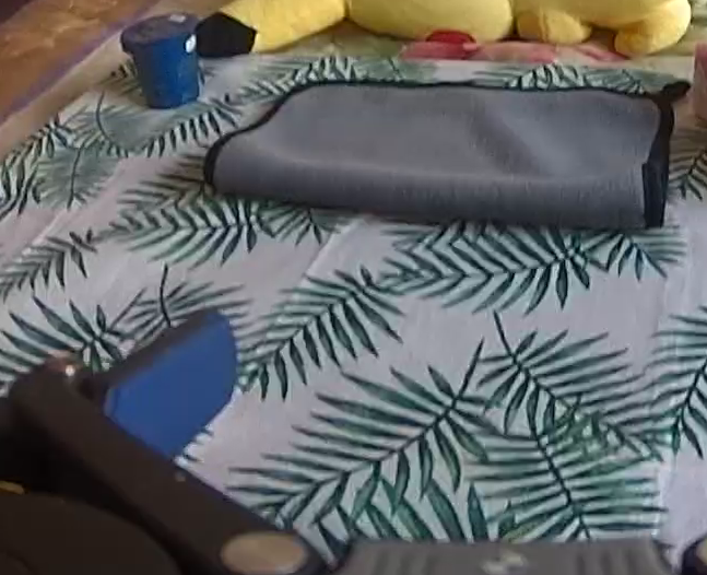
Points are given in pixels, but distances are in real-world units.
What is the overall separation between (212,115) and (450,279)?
300 millimetres

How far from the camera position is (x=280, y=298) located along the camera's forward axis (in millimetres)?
441

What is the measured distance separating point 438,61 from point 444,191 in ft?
0.77

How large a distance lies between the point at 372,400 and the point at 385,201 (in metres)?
0.16

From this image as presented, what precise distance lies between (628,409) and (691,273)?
0.11m

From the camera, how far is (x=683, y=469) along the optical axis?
1.011ft

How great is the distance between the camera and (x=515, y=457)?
331 millimetres

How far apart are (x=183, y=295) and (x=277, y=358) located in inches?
3.27

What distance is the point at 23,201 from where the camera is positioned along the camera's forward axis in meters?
0.57

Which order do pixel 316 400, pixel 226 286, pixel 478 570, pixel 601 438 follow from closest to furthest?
pixel 478 570
pixel 601 438
pixel 316 400
pixel 226 286

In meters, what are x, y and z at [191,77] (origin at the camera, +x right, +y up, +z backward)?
(-0.140, 0.171, -0.660)

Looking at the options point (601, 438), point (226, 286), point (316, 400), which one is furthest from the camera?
point (226, 286)

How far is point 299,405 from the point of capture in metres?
0.38

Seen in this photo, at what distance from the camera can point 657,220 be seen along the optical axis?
0.43m

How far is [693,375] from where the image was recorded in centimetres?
35.0

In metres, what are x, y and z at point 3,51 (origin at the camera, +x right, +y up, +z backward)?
(-0.392, 0.235, -0.804)

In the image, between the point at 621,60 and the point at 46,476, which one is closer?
the point at 46,476

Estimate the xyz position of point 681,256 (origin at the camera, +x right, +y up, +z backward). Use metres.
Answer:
(0.179, 0.014, -0.420)

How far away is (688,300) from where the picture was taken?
39.0 cm

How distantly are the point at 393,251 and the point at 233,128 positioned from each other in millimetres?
221

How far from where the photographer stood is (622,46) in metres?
0.71

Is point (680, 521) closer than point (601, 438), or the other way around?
point (680, 521)
